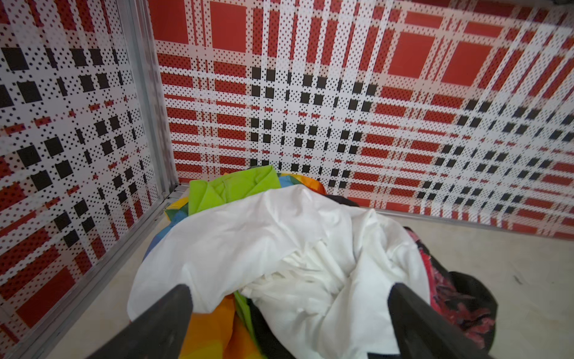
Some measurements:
**Question:** The spot at pixel <350, 63> is how far from the camera? Round it. Tell me briefly.
**Answer:** Depth: 42 centimeters.

**Question:** Say how far the spot at pixel <298, 175> is from the spot at pixel <350, 63>. Round it. Tell me briefly.
**Answer:** Roughly 27 centimeters.

**Question:** How far is the spot at pixel <143, 344> to the spot at pixel <111, 55>? Round it. Tell me briefly.
**Answer:** 47 centimeters or so.

**Question:** Tell me: the spot at pixel <143, 344> or the spot at pixel <132, 158>, which is nearer the camera? Tell me briefly.
**Answer:** Closer: the spot at pixel <143, 344>

